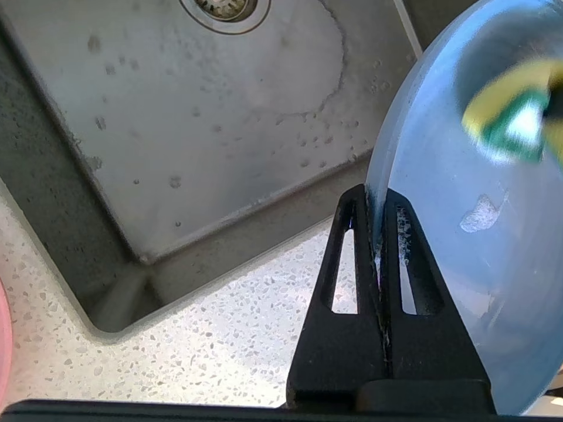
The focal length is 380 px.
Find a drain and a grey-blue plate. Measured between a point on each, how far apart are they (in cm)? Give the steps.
Drain: at (228, 16), depth ≈ 48.0 cm
Grey-blue plate: at (515, 220), depth ≈ 21.9 cm
Difference across the image ≈ 34.9 cm
Depth difference = 48.0 - 21.9 = 26.1 cm
Distance = sqrt(difference across the image^2 + depth difference^2) = sqrt(34.9^2 + 26.1^2) = 43.6 cm
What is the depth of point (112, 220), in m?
0.430
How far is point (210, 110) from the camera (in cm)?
47.0
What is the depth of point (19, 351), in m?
0.224
